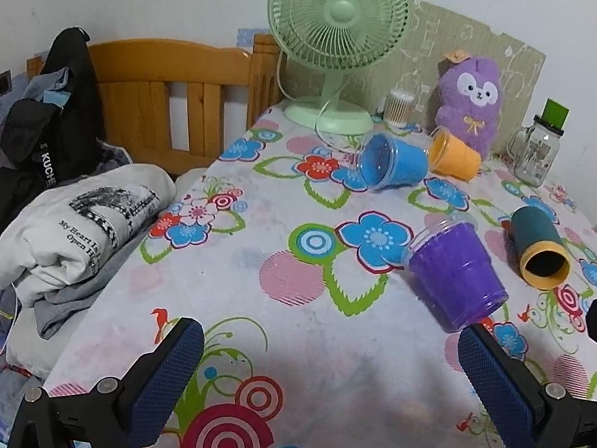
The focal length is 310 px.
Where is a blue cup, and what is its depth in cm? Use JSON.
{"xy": [388, 160], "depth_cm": 37.5}
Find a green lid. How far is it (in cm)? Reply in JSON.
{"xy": [554, 113], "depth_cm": 44.7}
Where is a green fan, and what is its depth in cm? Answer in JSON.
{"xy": [338, 4], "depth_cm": 34.1}
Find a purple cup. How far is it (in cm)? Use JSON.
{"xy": [449, 259], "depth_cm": 22.7}
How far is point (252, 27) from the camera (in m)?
0.55
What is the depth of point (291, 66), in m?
0.61
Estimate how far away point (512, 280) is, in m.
0.30
